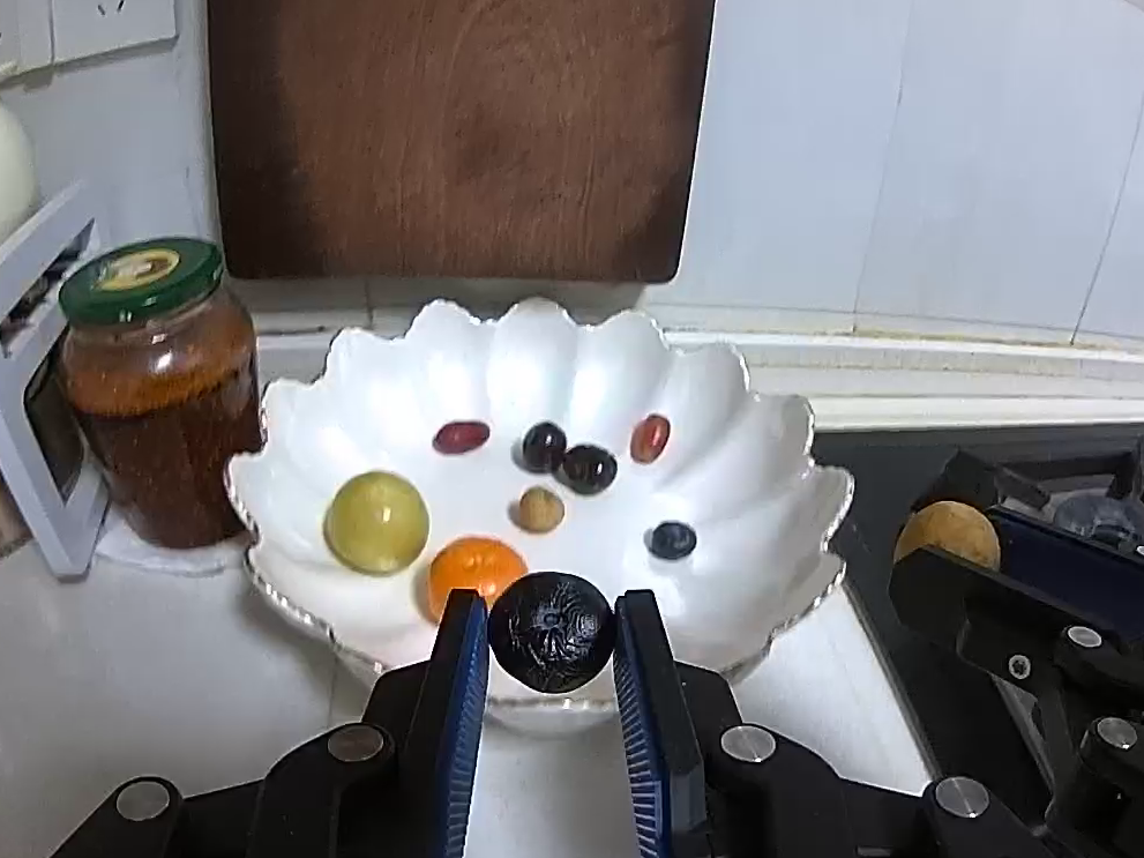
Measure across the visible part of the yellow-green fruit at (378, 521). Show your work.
Actual size ≈ 4.8 cm
Edge pixels: (355, 568), (401, 477)
Apparent size = √((401 − 355)² + (568 − 477)²) = 102 px
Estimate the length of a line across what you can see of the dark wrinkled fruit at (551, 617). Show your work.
Actual size ≈ 2.1 cm
Edge pixels: (551, 573), (551, 693)
Apparent size = 693 − 573 = 120 px
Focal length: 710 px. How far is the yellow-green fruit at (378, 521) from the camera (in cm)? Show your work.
Depth = focal length × actual size ÷ apparent size = 710 × 4.8 ÷ 102 = 33.4 cm
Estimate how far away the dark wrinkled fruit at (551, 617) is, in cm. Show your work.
Depth = focal length × actual size ÷ apparent size = 710 × 2.1 ÷ 120 = 12.4 cm
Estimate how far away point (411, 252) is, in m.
0.389
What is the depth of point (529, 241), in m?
0.391
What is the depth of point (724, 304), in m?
0.466
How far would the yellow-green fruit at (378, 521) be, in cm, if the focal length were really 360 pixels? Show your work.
Depth = focal length × actual size ÷ apparent size = 360 × 4.8 ÷ 102 = 16.9 cm
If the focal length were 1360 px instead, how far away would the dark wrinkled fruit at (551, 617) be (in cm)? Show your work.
Depth = focal length × actual size ÷ apparent size = 1360 × 2.1 ÷ 120 = 23.8 cm
